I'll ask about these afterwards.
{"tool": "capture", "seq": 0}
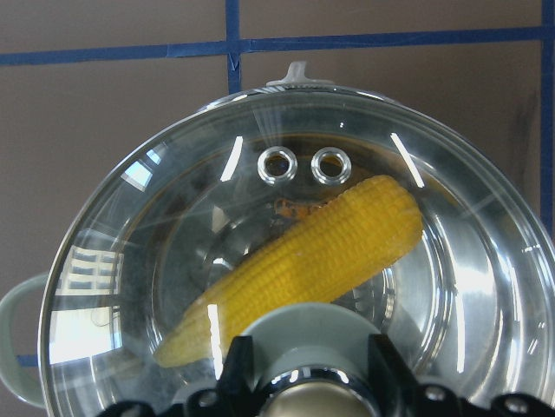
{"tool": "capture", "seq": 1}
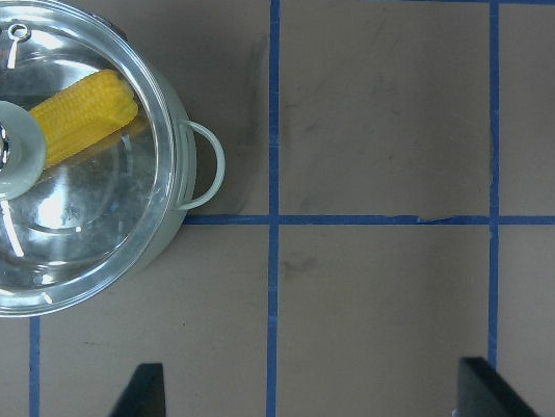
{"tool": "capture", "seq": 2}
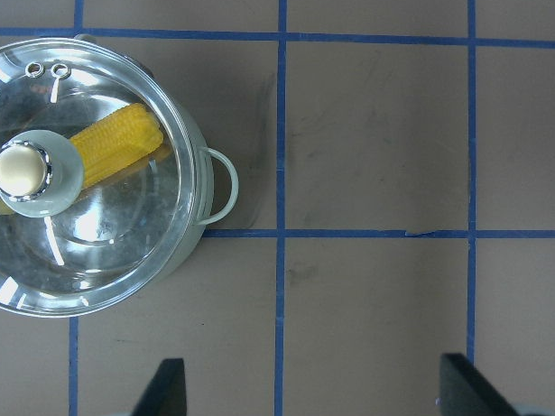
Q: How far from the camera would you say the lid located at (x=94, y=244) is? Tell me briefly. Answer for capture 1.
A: Roughly 43.0 centimeters.
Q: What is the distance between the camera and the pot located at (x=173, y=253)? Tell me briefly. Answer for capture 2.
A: About 37.8 centimeters.
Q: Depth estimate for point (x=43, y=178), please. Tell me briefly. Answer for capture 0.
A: Maybe 31.0 centimeters.
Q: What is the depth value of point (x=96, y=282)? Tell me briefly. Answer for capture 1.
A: 37.5 centimeters or so.
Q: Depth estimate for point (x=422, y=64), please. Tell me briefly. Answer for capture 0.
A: It's about 30.4 centimeters away.
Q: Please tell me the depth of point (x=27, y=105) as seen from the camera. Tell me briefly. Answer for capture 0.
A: The camera is 30.6 centimeters from point (x=27, y=105).
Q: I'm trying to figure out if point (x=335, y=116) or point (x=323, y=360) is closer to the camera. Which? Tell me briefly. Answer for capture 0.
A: Point (x=323, y=360) is in front.
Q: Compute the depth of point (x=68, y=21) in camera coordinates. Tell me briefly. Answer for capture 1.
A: That's 36.9 centimeters.
